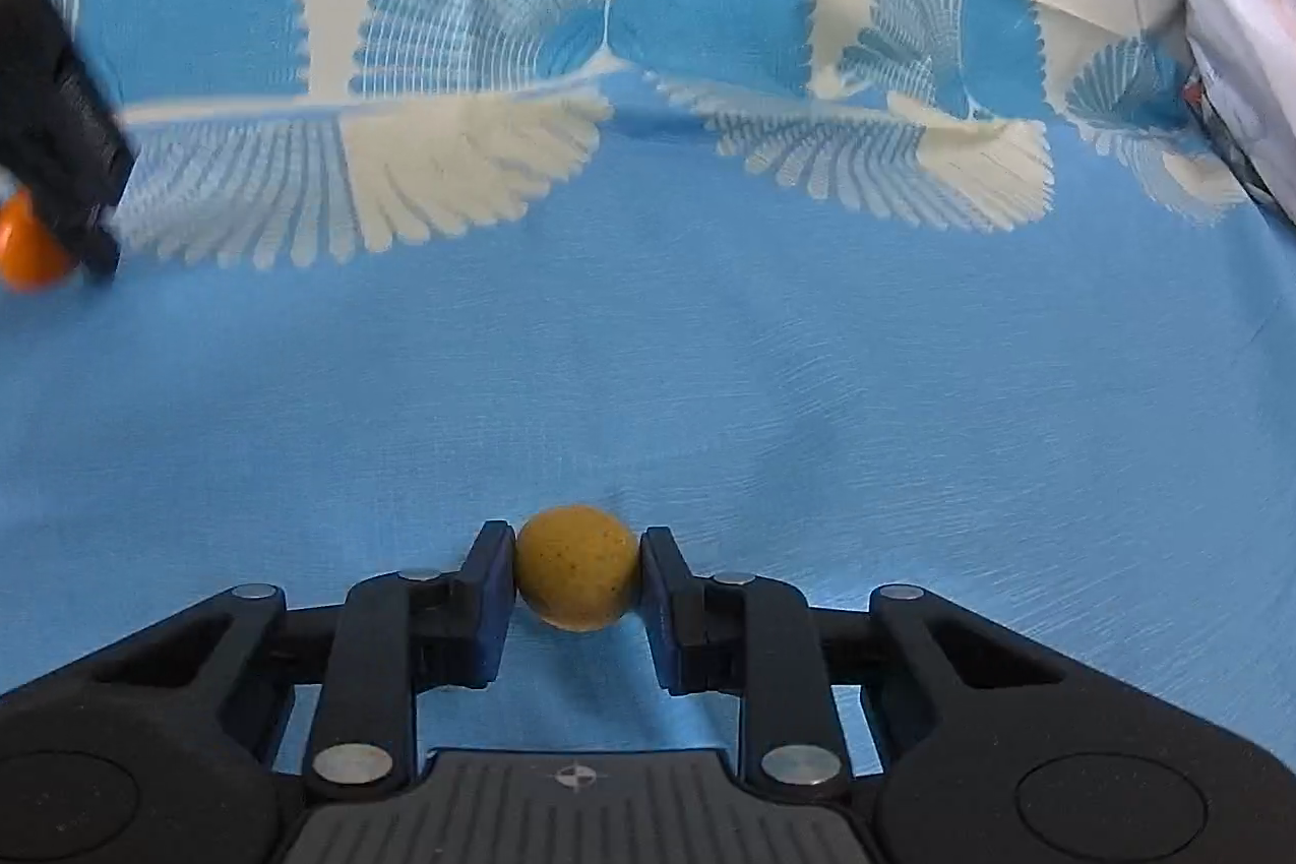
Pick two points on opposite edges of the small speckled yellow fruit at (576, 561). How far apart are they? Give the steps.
Real span ~ 2.2 cm
Endpoints: (576, 505), (576, 630)
Span in the image = 630 - 505 = 125 px
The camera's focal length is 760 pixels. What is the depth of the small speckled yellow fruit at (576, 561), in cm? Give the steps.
Depth = focal length * real span / span in the image = 760 * 2.2 / 125 = 13.4 cm
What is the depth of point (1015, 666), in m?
0.07
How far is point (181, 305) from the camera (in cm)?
22.9
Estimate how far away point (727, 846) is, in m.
0.05
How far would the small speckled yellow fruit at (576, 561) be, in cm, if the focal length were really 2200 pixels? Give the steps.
Depth = focal length * real span / span in the image = 2200 * 2.2 / 125 = 38.7 cm
